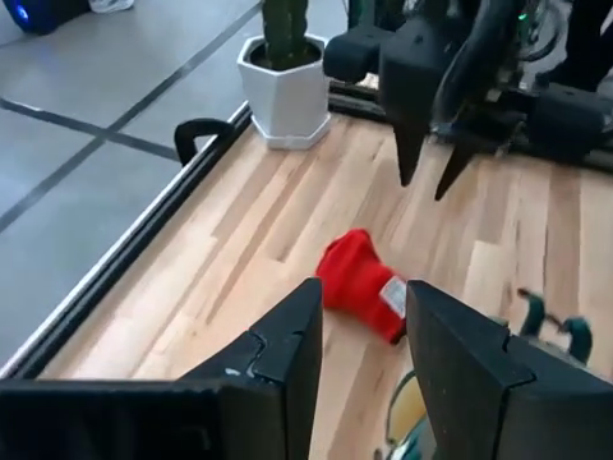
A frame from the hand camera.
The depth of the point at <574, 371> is 2.3 inches.
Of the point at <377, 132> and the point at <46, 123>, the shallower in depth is the point at <377, 132>.
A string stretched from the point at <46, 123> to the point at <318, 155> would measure 83.8 inches.
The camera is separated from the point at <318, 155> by 26.6 inches.
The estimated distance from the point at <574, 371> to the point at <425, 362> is 1.3 inches.
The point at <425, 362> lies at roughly 3.5 inches from the camera.
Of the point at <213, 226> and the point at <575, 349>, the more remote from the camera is the point at <213, 226>.
